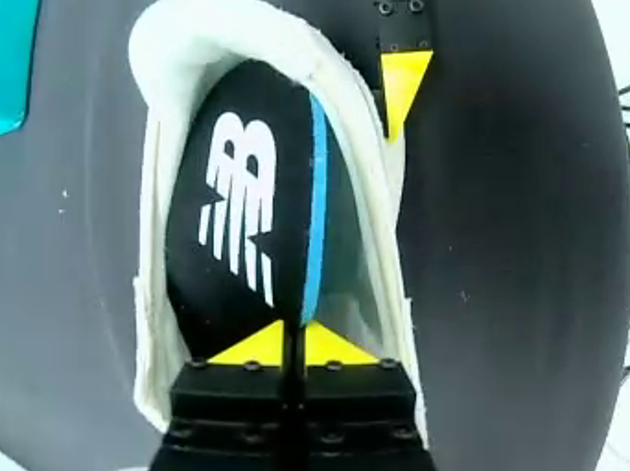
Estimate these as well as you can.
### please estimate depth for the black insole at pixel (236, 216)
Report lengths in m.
About 0.118 meters from the camera.

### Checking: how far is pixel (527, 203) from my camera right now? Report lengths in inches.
About 6.7 inches.

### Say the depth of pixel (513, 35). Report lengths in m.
It's about 0.160 meters away.

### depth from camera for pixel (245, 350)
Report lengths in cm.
Roughly 9.6 centimeters from the viewpoint.

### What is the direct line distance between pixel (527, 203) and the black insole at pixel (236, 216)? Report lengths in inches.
Straight line: 5.4 inches.

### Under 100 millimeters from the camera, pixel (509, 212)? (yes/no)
No

